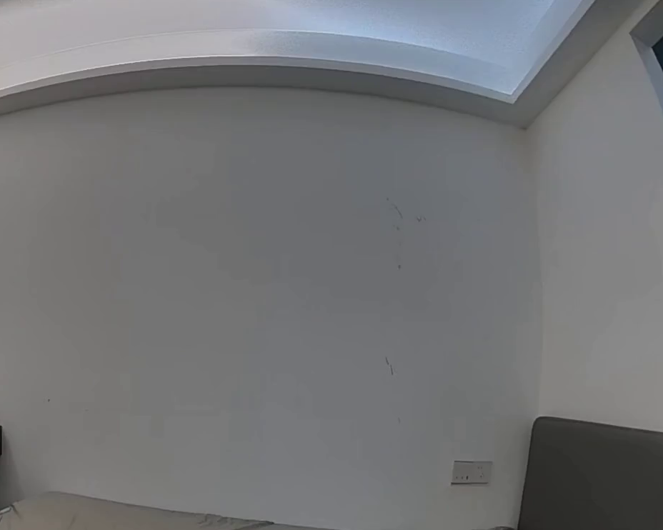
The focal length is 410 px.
### What's the range from the camera to pixel (523, 421) (metres)?
1.50 meters

### How far away does pixel (494, 206) sit from the point where this was shot (metres)?
1.76 meters

### distance from camera to pixel (69, 228) (metres)?
1.54 meters

